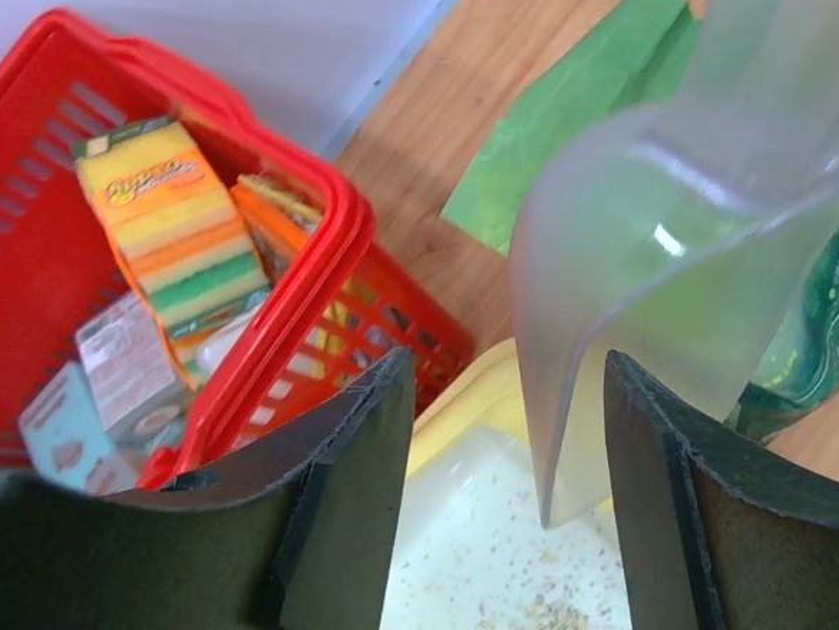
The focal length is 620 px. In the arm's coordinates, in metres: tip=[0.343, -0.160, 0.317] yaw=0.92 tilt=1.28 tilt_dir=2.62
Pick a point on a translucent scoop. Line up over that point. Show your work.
Translucent scoop: at (686, 207)
Going straight down, the gripper lands at: (682, 470)
Error right in the image ≈ 0.049 m
Error up in the image ≈ 0.008 m
Image right, in the arm's axes = (cos(yaw), sin(yaw)) = (cos(0.92), sin(0.92)) = (0.606, 0.796)
Image up, in the arm's axes = (-sin(yaw), cos(yaw)) = (-0.796, 0.606)
Move = error right · image right + error up · image up = 0.049 · (0.606, 0.796) + 0.008 · (-0.796, 0.606) = (0.023, 0.044) m
Goal = tip + move = (0.343, -0.160) + (0.023, 0.044) = (0.366, -0.116) m
Length of the move = √(0.023² + 0.044²) = 0.050 m
Lined up already (within 0.02 m)? 0.050 ≥ 0.02, so no
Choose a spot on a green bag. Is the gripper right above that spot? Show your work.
Green bag: at (621, 69)
Going straight down, the gripper lands at: (682, 470)
Error right in the image ≈ 0.021 m (measured parallel to the ground, though from here the point appears left of the landing spot)
Error up in the image ≈ 0.131 m
Image right, in the arm's axes = (cos(yaw), sin(yaw)) = (cos(0.92), sin(0.92)) = (0.606, 0.796)
Image up, in the arm's axes = (-sin(yaw), cos(yaw)) = (-0.796, 0.606)
Move = error right · image right + error up · image up = 0.021 · (0.606, 0.796) + 0.131 · (-0.796, 0.606) = (-0.092, 0.096) m
Goal = tip + move = (0.343, -0.160) + (-0.092, 0.096) = (0.251, -0.064) m
Length of the move = √((-0.092)² + 0.096²) = 0.133 m
Lined up (within 0.02 m)? 0.133 ≥ 0.02, so no
